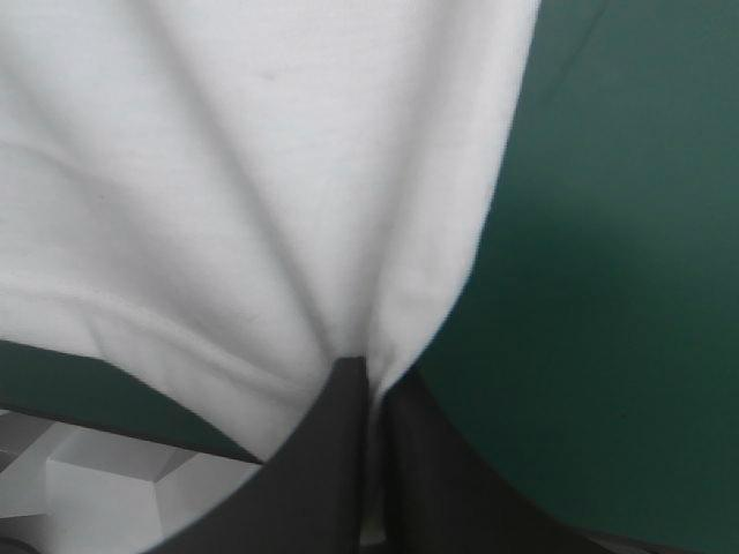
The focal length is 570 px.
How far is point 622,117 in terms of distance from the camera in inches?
4.79

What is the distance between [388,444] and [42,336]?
0.098m

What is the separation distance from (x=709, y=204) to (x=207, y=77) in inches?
4.35

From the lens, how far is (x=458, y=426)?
15.1 cm

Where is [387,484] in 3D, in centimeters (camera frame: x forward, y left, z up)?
(10.0, -0.3, -4.1)

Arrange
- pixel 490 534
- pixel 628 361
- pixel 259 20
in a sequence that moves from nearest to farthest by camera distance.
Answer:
pixel 490 534
pixel 259 20
pixel 628 361

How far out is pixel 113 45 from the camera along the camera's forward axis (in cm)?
11.8

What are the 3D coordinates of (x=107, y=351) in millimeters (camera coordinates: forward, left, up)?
(144, 65, -25)

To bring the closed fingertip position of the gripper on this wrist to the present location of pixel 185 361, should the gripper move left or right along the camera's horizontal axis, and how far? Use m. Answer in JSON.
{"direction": "left", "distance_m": 0.046}

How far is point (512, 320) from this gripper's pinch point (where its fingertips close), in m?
0.041

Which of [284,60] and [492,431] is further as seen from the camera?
[492,431]

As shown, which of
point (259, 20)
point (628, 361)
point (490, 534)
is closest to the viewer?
point (490, 534)

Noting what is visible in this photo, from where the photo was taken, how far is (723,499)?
0.494 feet

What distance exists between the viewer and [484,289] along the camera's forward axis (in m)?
0.137

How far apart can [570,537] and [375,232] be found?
0.073 meters

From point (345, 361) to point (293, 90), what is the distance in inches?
2.22

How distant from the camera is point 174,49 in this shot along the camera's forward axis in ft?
0.384

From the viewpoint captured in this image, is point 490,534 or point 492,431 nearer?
point 490,534

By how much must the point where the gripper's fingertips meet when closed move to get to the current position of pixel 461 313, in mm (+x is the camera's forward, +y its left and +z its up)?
(18, -22, 17)

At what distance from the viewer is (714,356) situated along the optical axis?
5.42 inches

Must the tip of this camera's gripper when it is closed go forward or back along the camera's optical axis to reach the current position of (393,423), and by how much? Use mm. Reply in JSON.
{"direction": "back", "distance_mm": 29}

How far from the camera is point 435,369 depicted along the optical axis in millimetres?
146

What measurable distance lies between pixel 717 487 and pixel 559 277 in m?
0.073

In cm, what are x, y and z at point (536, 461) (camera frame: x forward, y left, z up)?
(15.2, -4.5, -5.6)

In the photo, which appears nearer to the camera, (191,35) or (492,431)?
(191,35)

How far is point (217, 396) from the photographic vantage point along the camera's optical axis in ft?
0.460

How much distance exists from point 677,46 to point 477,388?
0.089m
